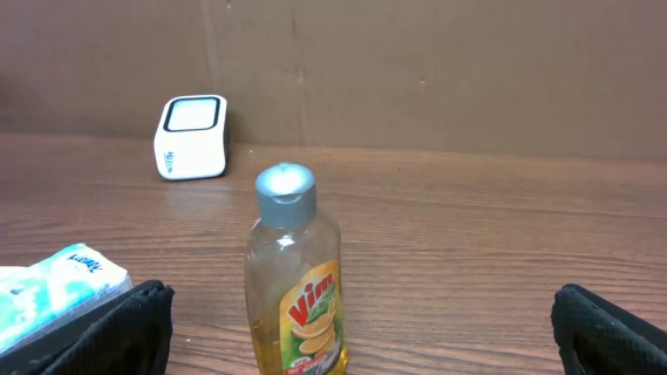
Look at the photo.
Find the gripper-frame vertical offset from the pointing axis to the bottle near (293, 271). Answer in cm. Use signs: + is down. 6.7
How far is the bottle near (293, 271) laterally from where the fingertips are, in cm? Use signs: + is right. -4.3
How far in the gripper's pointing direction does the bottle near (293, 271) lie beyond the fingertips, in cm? 9.0
